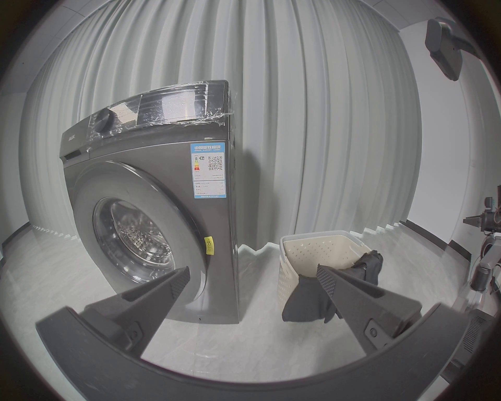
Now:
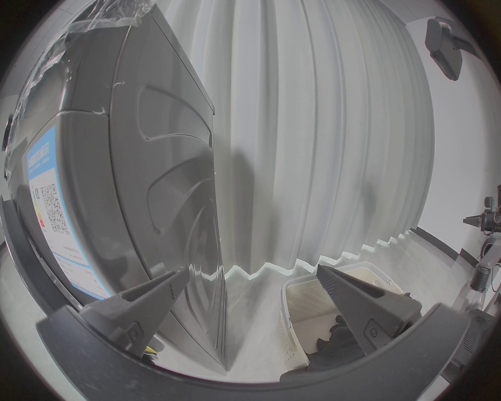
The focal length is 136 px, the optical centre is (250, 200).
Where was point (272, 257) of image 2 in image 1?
[274, 236]
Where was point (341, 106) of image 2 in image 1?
[325, 119]
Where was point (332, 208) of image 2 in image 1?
[319, 196]
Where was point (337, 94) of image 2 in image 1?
[323, 109]
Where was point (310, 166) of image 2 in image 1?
[301, 164]
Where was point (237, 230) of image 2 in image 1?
[246, 213]
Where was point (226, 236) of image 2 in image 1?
[238, 217]
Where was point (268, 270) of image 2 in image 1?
[270, 248]
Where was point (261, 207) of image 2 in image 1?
[265, 194]
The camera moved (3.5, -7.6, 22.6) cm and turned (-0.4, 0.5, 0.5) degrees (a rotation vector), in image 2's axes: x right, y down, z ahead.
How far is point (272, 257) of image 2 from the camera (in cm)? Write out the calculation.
Match in image 1: (274, 236)
Lens distortion: small
Corrected for the turn = (274, 236) rotated by (0.4, -0.5, -0.5) degrees = (273, 235)
Shift in y = 235 - 257 = -22 px
Pixels from centre = 235 - 200 = 35 px
Depth = (focal length · move down - pixels from centre · move ahead) / shift = (136 · (-7.6) - 35 · 22.6) / (-22) = (-1033.6 - 791) / (-22) = -1824.6 / (-22) = 82.9 cm
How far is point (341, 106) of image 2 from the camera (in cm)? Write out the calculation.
Match in image 1: (325, 119)
Lens distortion: too large to triangulate
Depth by eye ≈ 49.1 cm
